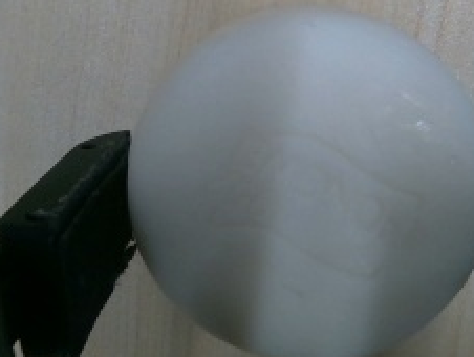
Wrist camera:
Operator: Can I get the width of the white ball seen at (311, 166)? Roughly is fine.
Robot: 0.06 meters
